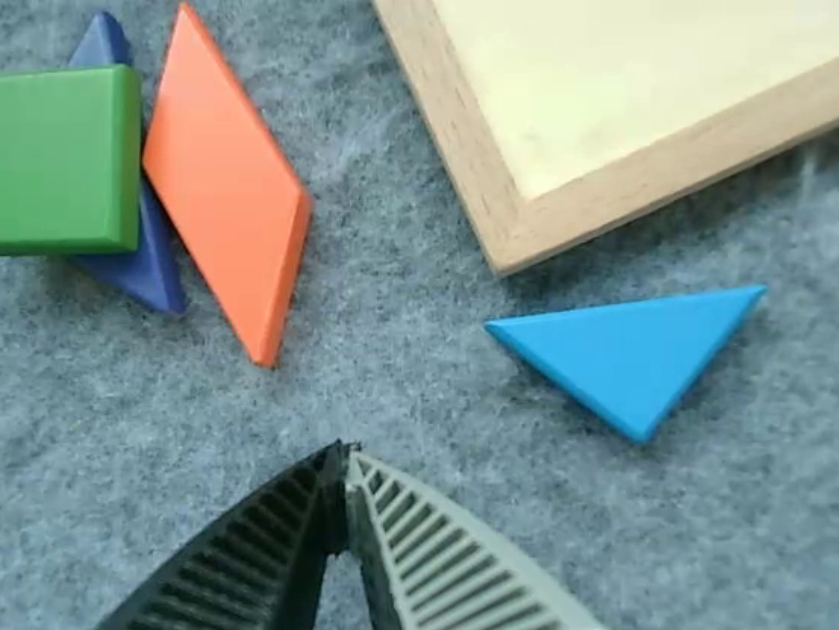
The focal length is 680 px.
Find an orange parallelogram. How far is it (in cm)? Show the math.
Pixel: (224, 182)
Edges: (170, 216), (282, 153)
Apparent size = √((282 - 170)² + (216 - 153)²) = 129 px
Actual size ≈ 2.5 cm
Depth = focal length · actual size / apparent size = 680 · 2.5 / 129 = 13.2 cm
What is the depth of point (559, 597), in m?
0.084
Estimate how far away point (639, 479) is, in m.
0.119
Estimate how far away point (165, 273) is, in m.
0.132
